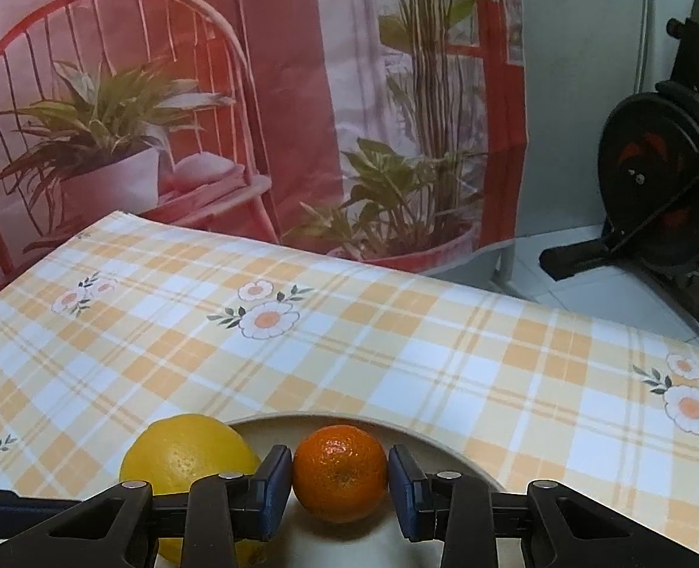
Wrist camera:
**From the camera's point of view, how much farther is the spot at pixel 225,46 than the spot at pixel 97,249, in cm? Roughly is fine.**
8cm.

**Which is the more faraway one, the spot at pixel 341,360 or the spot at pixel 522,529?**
The spot at pixel 341,360.

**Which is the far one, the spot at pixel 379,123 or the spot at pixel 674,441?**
The spot at pixel 379,123.

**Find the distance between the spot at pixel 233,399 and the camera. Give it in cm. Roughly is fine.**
23cm.

